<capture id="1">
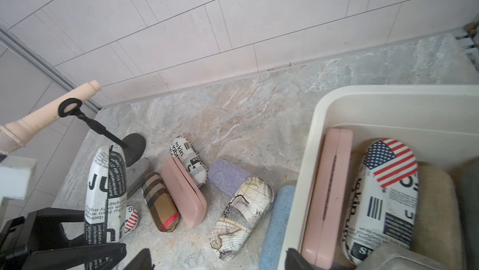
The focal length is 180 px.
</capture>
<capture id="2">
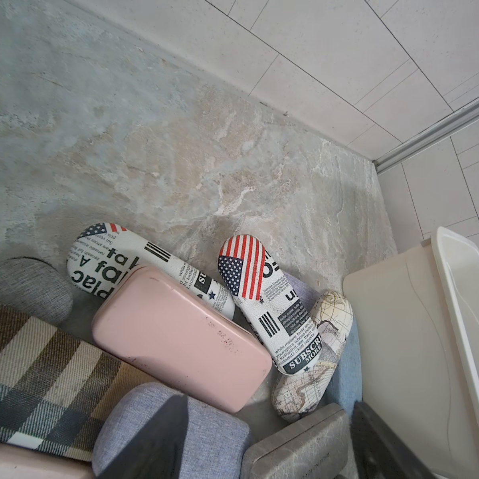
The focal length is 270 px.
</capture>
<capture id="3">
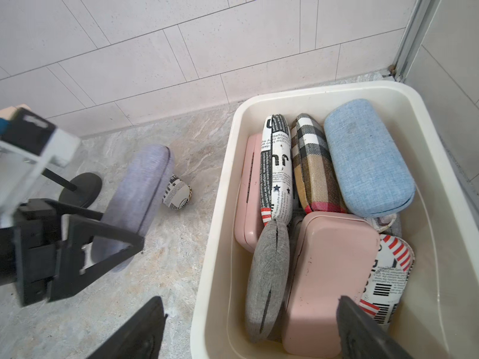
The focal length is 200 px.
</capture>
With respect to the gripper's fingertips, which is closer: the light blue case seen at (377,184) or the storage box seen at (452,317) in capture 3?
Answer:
The light blue case.
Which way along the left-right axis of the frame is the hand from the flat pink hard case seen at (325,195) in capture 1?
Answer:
Left.
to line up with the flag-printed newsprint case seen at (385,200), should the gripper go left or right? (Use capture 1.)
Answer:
Right.
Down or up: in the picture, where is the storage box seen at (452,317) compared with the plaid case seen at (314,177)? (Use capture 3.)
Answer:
Down.
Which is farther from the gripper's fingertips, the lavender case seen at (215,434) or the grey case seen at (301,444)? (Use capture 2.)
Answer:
The grey case.
